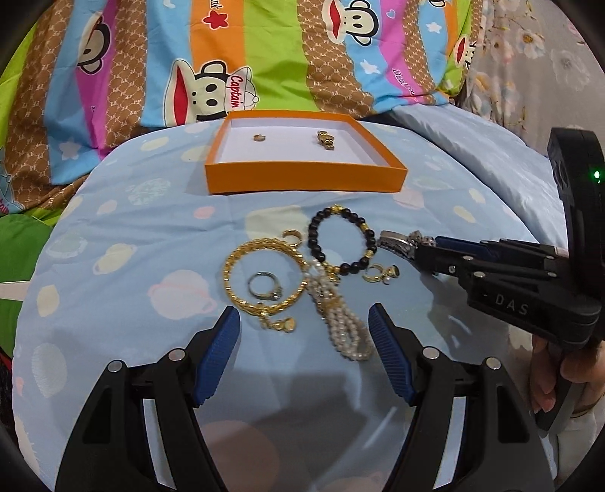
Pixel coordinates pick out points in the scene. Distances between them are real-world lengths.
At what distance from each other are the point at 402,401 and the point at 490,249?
128 mm

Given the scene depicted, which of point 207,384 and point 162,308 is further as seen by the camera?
point 162,308

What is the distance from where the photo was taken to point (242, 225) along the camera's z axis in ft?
0.608

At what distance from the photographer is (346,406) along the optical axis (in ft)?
0.334

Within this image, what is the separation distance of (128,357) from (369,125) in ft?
1.690

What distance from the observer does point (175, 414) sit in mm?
43

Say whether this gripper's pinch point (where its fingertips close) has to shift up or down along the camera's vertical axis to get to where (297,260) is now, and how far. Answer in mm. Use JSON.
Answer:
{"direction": "up", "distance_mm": 24}

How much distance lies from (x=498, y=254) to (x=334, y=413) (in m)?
0.161

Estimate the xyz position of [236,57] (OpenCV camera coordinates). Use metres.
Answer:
(-0.149, -0.428, 0.384)

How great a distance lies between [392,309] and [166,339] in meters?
0.147

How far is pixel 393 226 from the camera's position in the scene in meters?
0.202

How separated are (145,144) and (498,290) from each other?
0.459 m

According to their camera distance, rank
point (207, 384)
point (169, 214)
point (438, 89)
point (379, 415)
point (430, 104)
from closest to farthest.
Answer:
point (207, 384)
point (379, 415)
point (169, 214)
point (430, 104)
point (438, 89)

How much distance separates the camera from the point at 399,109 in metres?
0.475

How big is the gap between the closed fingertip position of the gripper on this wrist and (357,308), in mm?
39

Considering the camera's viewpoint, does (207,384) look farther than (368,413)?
No

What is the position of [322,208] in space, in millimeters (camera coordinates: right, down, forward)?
(18, -34, 209)

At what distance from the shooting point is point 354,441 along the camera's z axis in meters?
0.087

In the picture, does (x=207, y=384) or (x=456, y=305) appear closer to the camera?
(x=207, y=384)

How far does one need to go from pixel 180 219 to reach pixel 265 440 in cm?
18.0

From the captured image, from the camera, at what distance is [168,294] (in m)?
0.136

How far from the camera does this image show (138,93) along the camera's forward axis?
13.53 inches

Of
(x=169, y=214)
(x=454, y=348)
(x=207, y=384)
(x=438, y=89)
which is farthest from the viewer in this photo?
(x=438, y=89)

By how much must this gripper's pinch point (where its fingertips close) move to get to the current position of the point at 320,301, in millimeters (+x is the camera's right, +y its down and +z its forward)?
(11, -1, 8)

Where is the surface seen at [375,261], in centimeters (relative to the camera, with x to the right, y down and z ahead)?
(5.6, 1.2, 17.2)

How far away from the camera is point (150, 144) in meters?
0.295

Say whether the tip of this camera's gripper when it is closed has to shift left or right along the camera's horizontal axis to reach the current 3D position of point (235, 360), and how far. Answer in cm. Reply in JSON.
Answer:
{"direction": "left", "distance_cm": 3.7}
